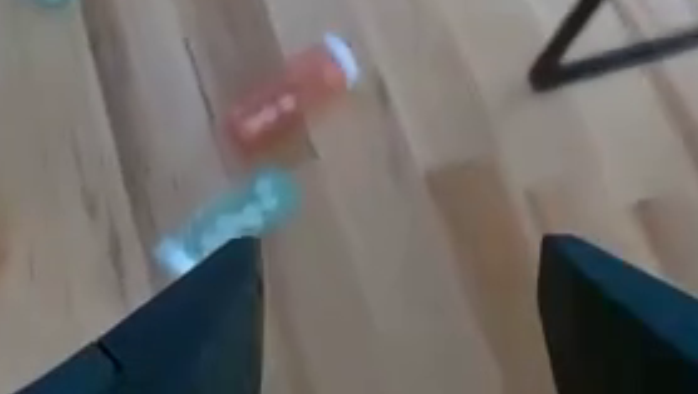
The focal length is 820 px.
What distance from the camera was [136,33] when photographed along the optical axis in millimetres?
386

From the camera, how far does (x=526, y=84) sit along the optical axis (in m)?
0.406

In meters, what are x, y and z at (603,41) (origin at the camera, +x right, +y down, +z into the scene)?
(0.133, -0.082, 0.420)

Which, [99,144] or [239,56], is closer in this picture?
[99,144]

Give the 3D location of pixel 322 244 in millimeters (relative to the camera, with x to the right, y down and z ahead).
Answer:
(-12, 21, 365)

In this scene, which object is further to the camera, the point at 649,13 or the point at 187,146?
the point at 649,13

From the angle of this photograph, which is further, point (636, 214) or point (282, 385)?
point (636, 214)

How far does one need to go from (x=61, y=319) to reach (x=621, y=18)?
1.030 ft

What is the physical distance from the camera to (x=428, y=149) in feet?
1.271

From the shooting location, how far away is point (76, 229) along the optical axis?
1.156 ft

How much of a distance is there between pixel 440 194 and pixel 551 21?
117 millimetres

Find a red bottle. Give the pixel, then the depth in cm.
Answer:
(282, 106), 38.2 cm

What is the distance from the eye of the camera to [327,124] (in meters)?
0.384

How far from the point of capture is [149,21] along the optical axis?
0.389 metres

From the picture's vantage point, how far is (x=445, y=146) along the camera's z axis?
38.9cm

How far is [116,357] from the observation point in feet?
0.235

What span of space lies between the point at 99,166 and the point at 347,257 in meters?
0.118

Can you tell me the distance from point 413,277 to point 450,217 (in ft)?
0.112

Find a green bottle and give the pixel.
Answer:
(229, 219)
